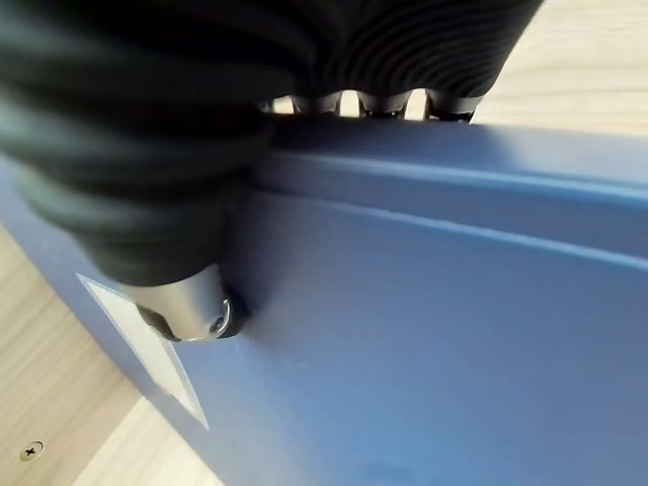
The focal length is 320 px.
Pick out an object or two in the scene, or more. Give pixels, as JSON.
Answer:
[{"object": "blue folder", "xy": [425, 333]}]

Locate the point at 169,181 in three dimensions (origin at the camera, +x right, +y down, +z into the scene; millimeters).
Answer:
(-26, -14, 61)

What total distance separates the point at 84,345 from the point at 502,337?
1.045 ft

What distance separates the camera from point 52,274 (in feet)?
0.752

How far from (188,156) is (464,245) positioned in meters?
0.053

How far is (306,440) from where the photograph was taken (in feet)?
0.425

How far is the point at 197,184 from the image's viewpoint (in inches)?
2.54

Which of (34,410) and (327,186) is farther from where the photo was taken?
(34,410)

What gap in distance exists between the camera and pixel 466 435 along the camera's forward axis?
0.089 m

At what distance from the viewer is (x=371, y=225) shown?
0.066 m

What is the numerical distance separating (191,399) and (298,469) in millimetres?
72

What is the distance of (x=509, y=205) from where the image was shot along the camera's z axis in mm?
53

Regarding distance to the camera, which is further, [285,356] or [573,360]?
[285,356]

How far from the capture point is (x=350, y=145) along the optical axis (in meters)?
0.066

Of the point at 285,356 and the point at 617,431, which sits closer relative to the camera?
the point at 617,431

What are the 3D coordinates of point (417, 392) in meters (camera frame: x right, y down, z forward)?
(0.029, 0.035, 0.084)

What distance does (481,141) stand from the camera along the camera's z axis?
0.063 meters
